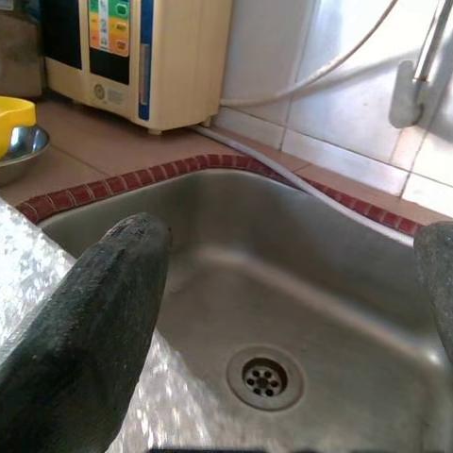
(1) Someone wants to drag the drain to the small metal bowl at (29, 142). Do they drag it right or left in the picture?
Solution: left
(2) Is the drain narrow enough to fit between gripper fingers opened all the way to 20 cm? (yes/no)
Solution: yes
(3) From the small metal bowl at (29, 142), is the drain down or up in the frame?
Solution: down
